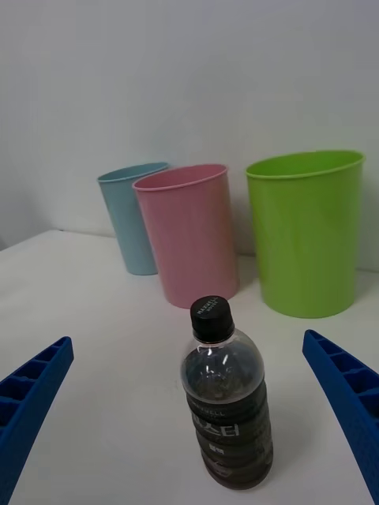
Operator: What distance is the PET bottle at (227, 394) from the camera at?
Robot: Depth: 22.6 cm.
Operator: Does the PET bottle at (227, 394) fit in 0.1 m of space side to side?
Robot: yep
